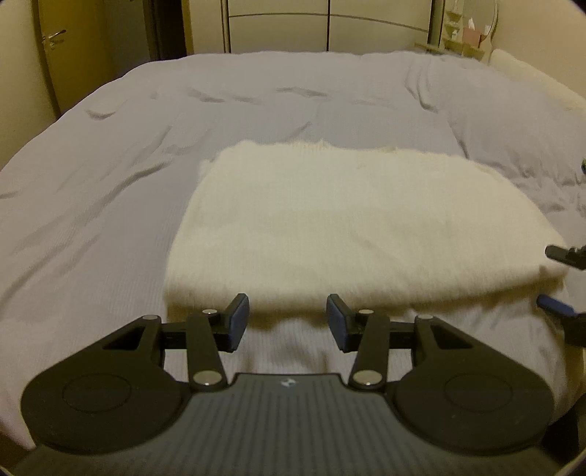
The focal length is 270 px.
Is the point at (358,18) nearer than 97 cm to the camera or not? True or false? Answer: false
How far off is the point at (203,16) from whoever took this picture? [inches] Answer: Depth: 54.3 in.
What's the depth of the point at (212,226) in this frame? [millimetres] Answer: 237 mm or so.
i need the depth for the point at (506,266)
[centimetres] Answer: I'd say 20.2 cm.
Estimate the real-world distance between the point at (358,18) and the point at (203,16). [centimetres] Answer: Approximately 109.4 cm.
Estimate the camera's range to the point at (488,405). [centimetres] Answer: Roughly 4.0 cm.
